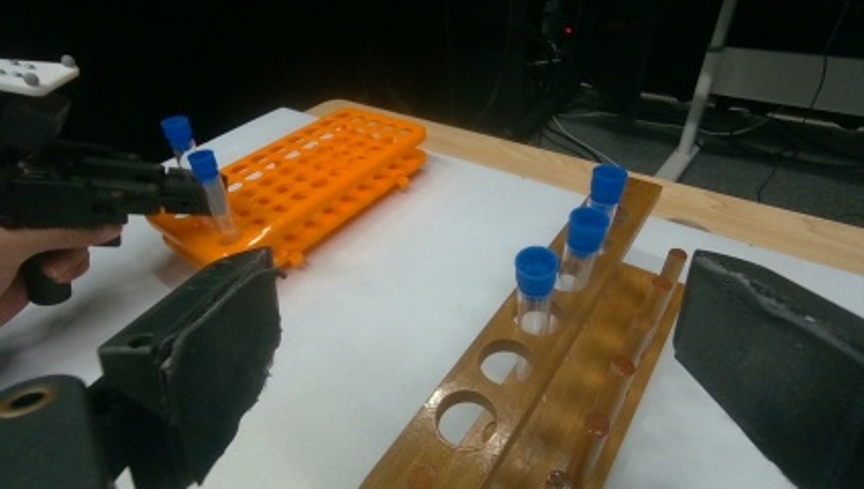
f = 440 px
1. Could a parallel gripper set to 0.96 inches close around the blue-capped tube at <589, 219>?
Yes.
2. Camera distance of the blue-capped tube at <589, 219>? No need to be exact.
Close to 7 inches.
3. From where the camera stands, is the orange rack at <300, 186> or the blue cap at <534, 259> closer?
Pretty sure it's the blue cap.
